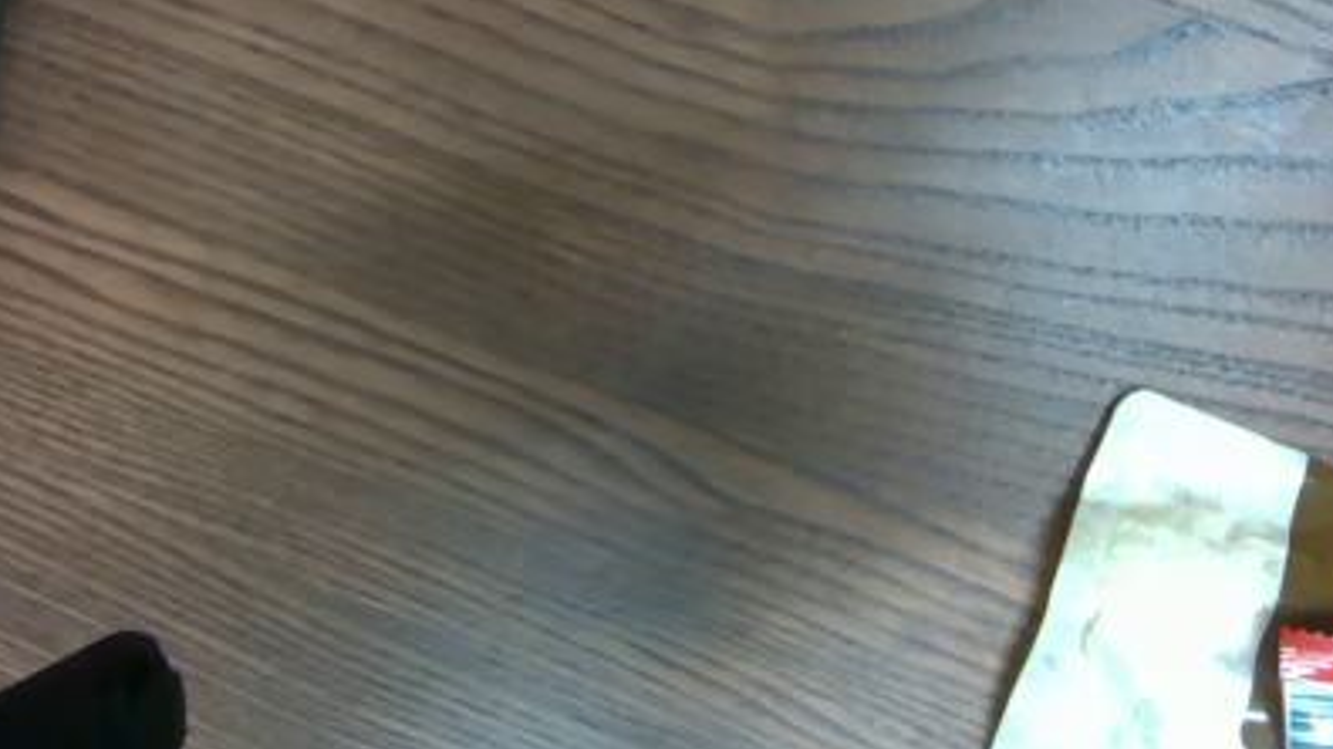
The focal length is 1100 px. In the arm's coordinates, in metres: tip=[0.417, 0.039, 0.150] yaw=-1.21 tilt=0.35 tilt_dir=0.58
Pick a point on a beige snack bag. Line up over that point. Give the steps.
Beige snack bag: pixel (1230, 538)
Spot straight below the gripper: (796, 382)
Offset right in the picture ≈ 0.097 m
Offset up in the picture ≈ -0.031 m
Picture right, in the arm's axes = (cos(yaw), sin(yaw)) = (cos(-1.21), sin(-1.21)) = (0.353, -0.936)
Picture up, in the arm's axes = (-sin(yaw), cos(yaw)) = (0.936, 0.353)
Move = offset right × picture right + offset up × picture up = 0.097 × (0.353, -0.936) + (-0.031) × (0.936, 0.353) = (0.005, -0.102) m
New position = tip + move = (0.417, 0.039) + (0.005, -0.102) = (0.422, -0.063) m
Length of the move = √(0.005² + (-0.102)²) = 0.102 m
Already lined up (within 0.02 m)? 0.102 ≥ 0.02, so no
